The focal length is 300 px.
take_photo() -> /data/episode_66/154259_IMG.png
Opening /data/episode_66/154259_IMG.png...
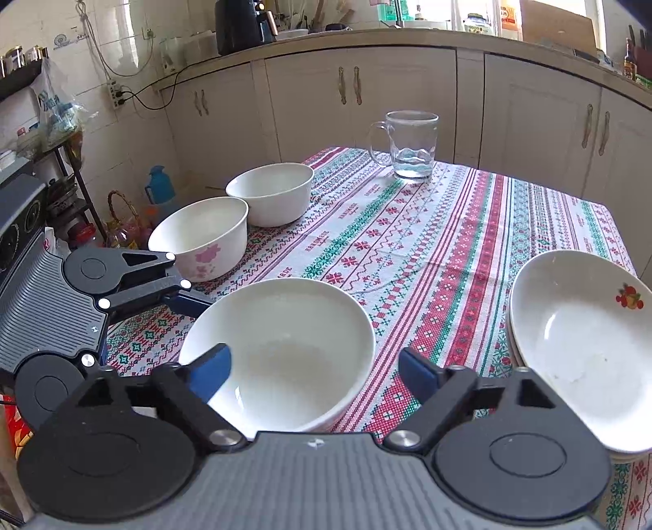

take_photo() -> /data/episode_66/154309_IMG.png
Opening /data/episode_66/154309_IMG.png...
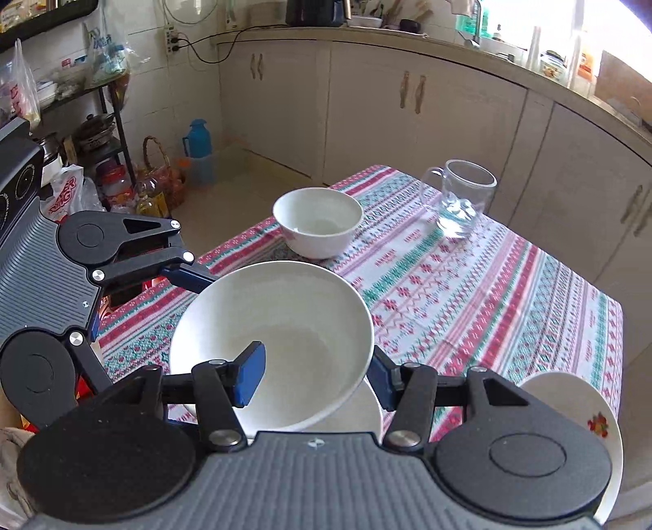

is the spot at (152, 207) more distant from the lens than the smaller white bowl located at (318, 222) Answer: yes
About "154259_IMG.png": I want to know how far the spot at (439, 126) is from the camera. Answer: 0.847 meters
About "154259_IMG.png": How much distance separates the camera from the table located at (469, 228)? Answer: 0.322 meters
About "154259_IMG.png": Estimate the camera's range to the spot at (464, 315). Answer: 0.227 meters
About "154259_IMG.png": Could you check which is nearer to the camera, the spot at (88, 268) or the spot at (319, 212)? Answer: the spot at (88, 268)
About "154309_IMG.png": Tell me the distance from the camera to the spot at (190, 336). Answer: 0.153 meters
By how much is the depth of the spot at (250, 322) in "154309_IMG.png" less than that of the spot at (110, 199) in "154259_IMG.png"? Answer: 1.172 meters
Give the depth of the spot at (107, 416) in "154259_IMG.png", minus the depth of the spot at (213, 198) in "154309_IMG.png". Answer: -1.439 meters
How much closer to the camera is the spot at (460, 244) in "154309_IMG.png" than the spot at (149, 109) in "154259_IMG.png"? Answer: 0.953 meters
